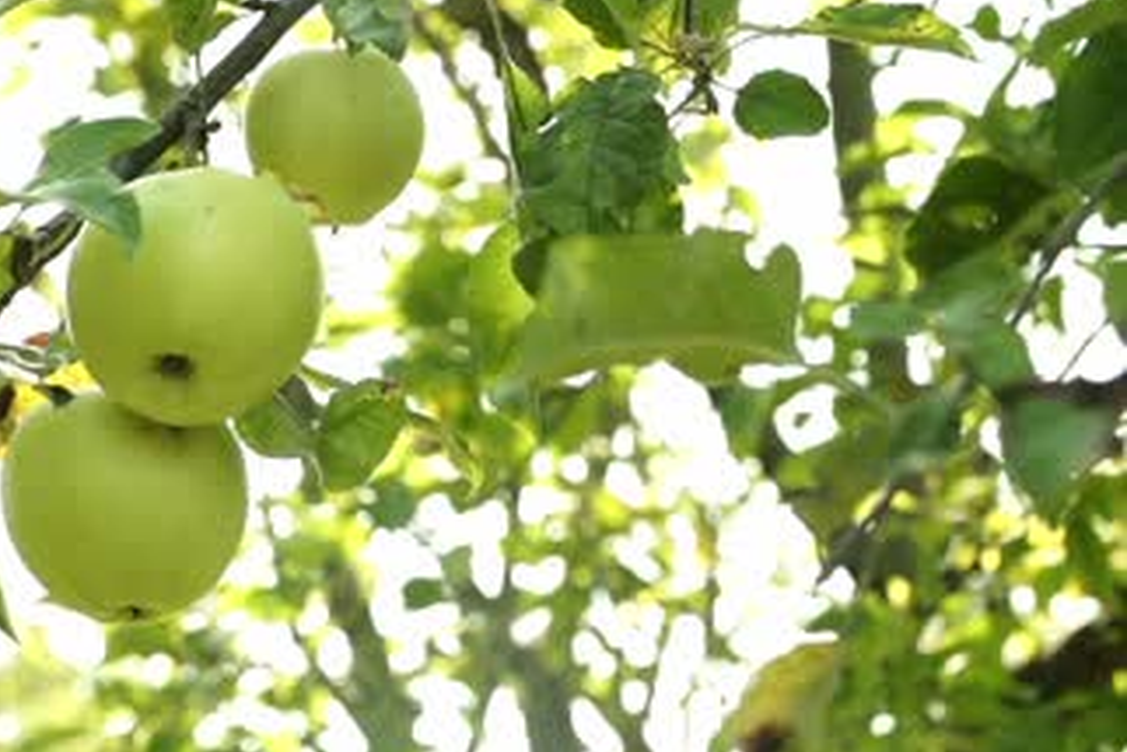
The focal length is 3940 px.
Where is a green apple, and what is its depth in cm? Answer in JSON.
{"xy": [197, 295], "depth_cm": 109.7}
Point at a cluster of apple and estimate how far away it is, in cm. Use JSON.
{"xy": [197, 337], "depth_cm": 109.5}
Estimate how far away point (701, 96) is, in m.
1.256
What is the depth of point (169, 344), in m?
1.096
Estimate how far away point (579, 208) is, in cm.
111.4
